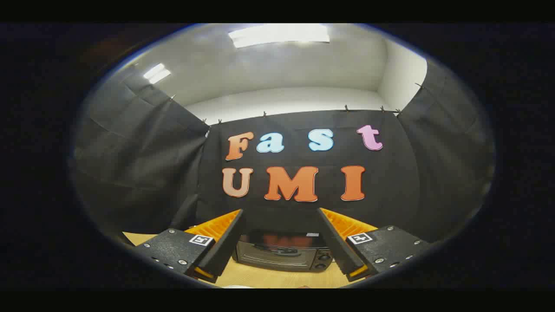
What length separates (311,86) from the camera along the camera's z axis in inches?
92.47

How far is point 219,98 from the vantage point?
2.470 meters
